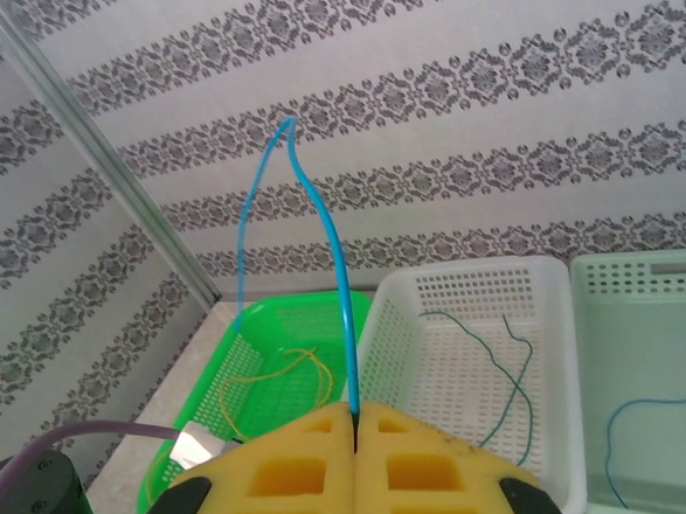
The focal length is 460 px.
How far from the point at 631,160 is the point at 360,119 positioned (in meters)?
0.357

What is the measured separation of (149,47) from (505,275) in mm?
624

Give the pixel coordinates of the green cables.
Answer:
(517, 390)

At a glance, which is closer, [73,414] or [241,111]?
[241,111]

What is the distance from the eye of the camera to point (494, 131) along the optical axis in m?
0.598

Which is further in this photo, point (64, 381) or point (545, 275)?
point (64, 381)

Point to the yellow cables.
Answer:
[293,365]

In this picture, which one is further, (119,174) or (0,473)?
(119,174)

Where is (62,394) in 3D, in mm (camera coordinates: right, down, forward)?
(-481, 236, 795)

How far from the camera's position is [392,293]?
2.271 ft

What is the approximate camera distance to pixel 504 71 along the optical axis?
0.544 metres

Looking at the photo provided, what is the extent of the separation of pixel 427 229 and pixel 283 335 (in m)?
0.309

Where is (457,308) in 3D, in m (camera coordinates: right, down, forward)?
(0.175, 0.079, 0.699)

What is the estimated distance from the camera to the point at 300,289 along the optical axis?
0.969 metres

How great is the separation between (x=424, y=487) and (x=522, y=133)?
0.593 m

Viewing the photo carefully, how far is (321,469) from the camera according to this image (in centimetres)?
7.0

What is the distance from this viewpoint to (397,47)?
56.9 cm

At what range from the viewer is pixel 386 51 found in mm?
577

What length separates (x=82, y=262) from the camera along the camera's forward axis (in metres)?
0.838
